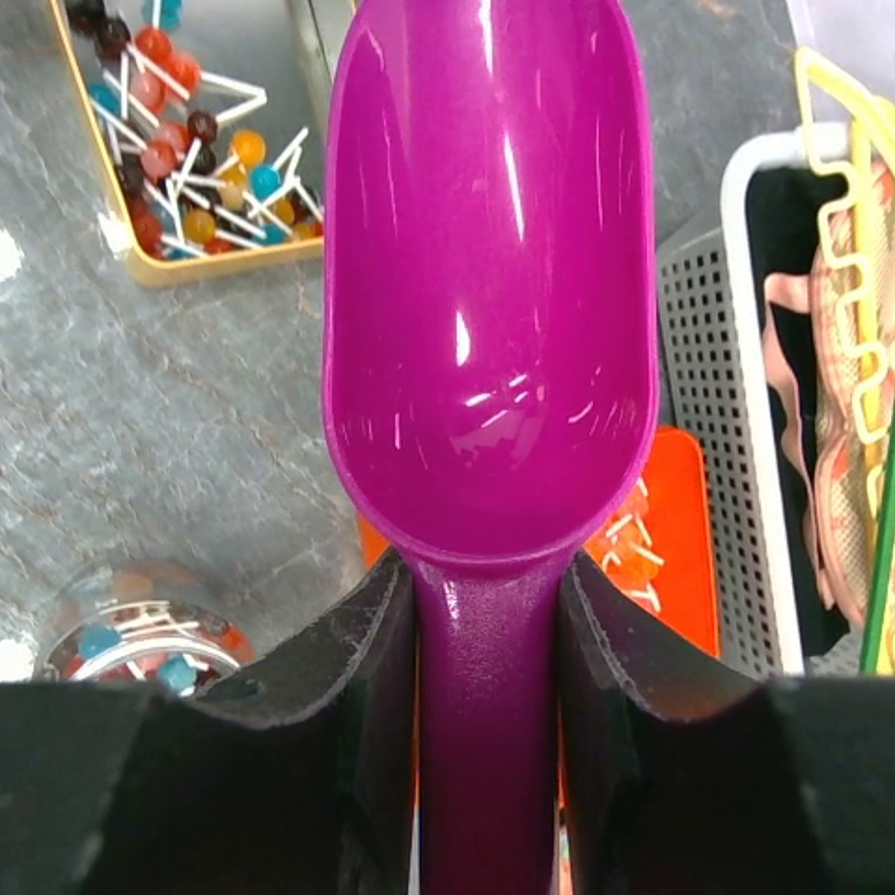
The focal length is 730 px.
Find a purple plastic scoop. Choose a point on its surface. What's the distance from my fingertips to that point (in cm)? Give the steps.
Where the fingertips would meet: at (489, 551), depth ≈ 14.9 cm
Purple plastic scoop: at (491, 383), depth ≈ 13.1 cm
Forward = object depth − fingertip depth = 13.1 − 14.9 = -1.8 cm
Right of the fingertips ≈ 0.1 cm
Down from the fingertips ≈ -3.3 cm
Distance = √(forward² + right² + down²) = √((-1.8)² + 0.1² + (-3.3)²) = 3.8 cm
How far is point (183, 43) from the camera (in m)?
0.32
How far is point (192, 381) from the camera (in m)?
0.33
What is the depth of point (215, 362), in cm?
33.6
